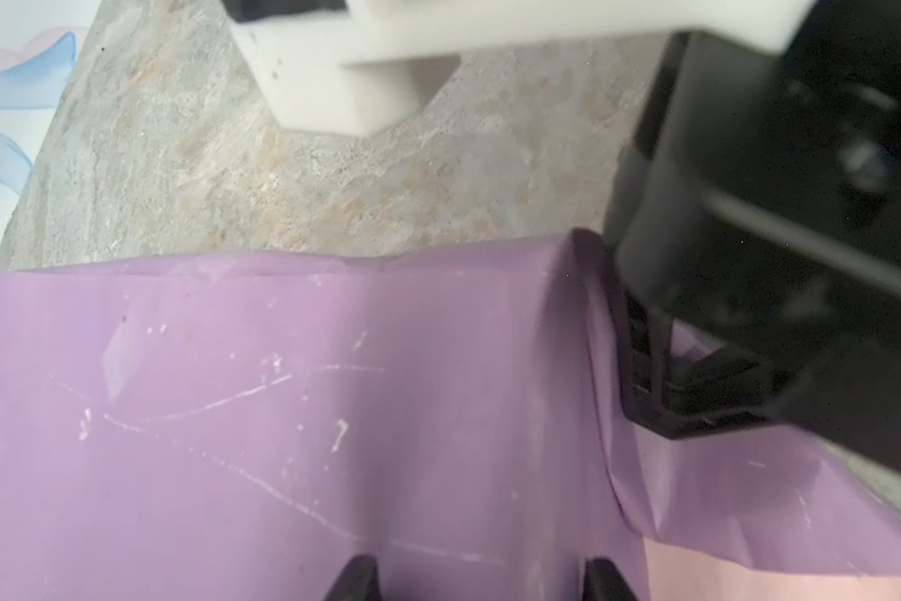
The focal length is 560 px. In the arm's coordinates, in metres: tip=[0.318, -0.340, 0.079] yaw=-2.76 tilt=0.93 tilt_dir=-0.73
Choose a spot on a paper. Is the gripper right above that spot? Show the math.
Paper: at (217, 443)
Where the gripper would land: (481, 589)
Gap right in the picture ≈ -0.058 m
Gap up in the picture ≈ 0.023 m
Picture right, in the arm's axes = (cos(yaw), sin(yaw)) = (cos(-2.76), sin(-2.76)) = (-0.928, -0.372)
Picture up, in the arm's axes = (-sin(yaw), cos(yaw)) = (0.372, -0.928)
Move = gap right × picture right + gap up × picture up = -0.058 × (-0.928, -0.372) + 0.023 × (0.372, -0.928) = (0.062, 0.000) m
Target = tip + move = (0.318, -0.340) + (0.062, 0.000) = (0.380, -0.340) m
Distance to move = √(0.062² + 0.000²) = 0.062 m
Lined up (within 0.02 m)? 0.062 ≥ 0.02, so no
